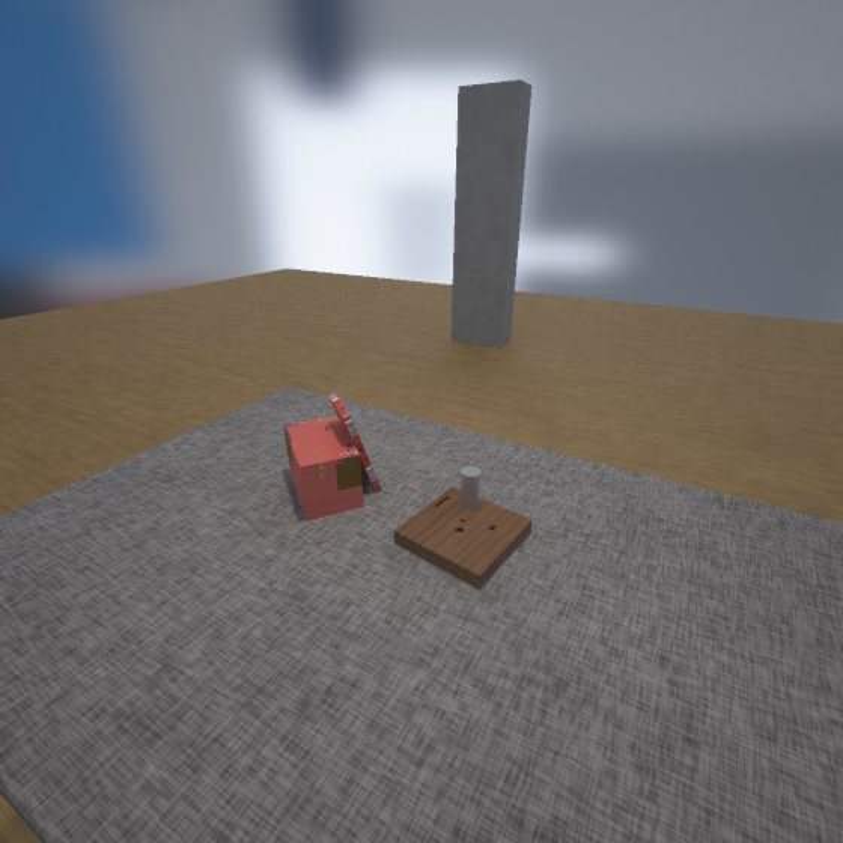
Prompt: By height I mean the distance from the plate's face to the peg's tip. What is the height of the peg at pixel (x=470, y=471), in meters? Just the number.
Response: 0.038

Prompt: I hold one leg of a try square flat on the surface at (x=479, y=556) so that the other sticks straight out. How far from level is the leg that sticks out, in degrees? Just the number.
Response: 90

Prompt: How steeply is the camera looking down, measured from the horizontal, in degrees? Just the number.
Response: 26

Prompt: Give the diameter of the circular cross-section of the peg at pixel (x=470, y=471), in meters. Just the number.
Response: 0.019

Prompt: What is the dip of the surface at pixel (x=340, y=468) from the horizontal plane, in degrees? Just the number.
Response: 90

